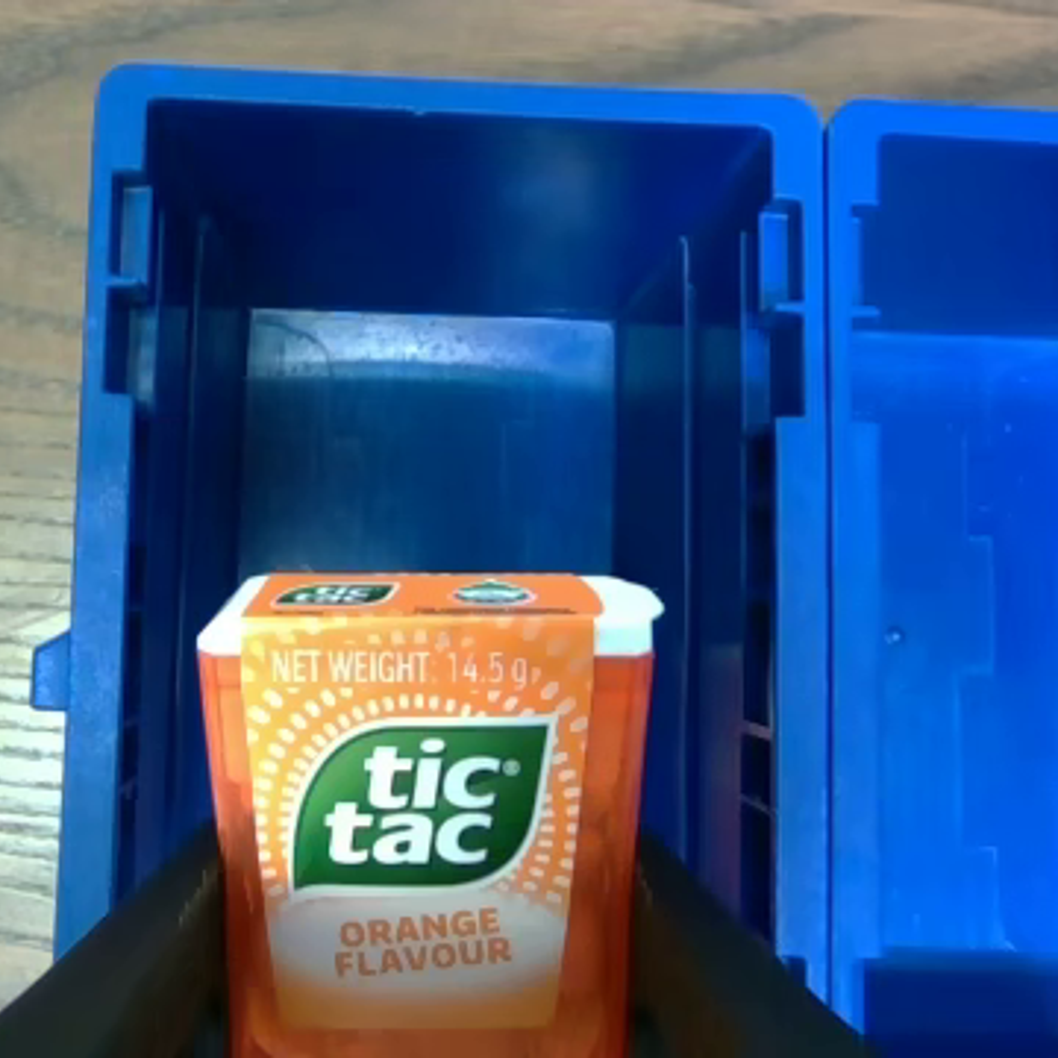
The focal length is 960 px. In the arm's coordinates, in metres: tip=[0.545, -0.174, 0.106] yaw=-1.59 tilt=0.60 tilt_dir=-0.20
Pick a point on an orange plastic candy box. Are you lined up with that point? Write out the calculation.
Orange plastic candy box: at (430, 794)
Spot straight below the gripper: (410, 883)
Offset right in the picture: about 0.000 m
Offset up in the picture: about 0.012 m
Picture right, in the arm's axes = (cos(yaw), sin(yaw)) = (cos(-1.59), sin(-1.59)) = (-0.019, -1.000)
Picture up, in the arm's axes = (-sin(yaw), cos(yaw)) = (1.000, -0.019)
Move = offset right * picture right + offset up * picture up = 0.000 * (-0.019, -1.000) + 0.012 * (1.000, -0.019) = (0.012, 0.000) m
Target = tip + move = (0.545, -0.174) + (0.012, 0.000) = (0.557, -0.174) m
Length of the move = sqrt(0.012^2 + 0.000^2) = 0.012 m
Lined up (within 0.02 m)? 0.012 < 0.02, so yes
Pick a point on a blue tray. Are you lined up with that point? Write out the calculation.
Blue tray: at (142, 442)
Spot straight below the gripper: (410, 883)
Offset right in the picture: about -0.036 m
Offset up in the picture: about 0.050 m
Picture right, in the arm's axes = (cos(yaw), sin(yaw)) = (cos(-1.59), sin(-1.59)) = (-0.019, -1.000)
Picture up, in the arm's axes = (-sin(yaw), cos(yaw)) = (1.000, -0.019)
Move = offset right * picture right + offset up * picture up = -0.036 * (-0.019, -1.000) + 0.050 * (1.000, -0.019) = (0.051, 0.035) m
Target = tip + move = (0.545, -0.174) + (0.051, 0.035) = (0.596, -0.139) m
Length of the move = sqrt(0.051^2 + 0.035^2) = 0.062 m
Lined up (within 0.02 m)? 0.062 >= 0.02, so no
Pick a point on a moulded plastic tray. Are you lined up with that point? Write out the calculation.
Moulded plastic tray: at (459, 116)
Spot straight below the gripper: (410, 883)
Offset right in the picture: about 0.005 m
Offset up in the picture: about 0.095 m
Picture right, in the arm's axes = (cos(yaw), sin(yaw)) = (cos(-1.59), sin(-1.59)) = (-0.019, -1.000)
Picture up, in the arm's axes = (-sin(yaw), cos(yaw)) = (1.000, -0.019)
Move = offset right * picture right + offset up * picture up = 0.005 * (-0.019, -1.000) + 0.095 * (1.000, -0.019) = (0.095, -0.007) m
Target = tip + move = (0.545, -0.174) + (0.095, -0.007) = (0.640, -0.181) m
Length of the move = sqrt(0.095^2 + (-0.007)^2) = 0.095 m
Lined up (within 0.02 m)? 0.095 >= 0.02, so no
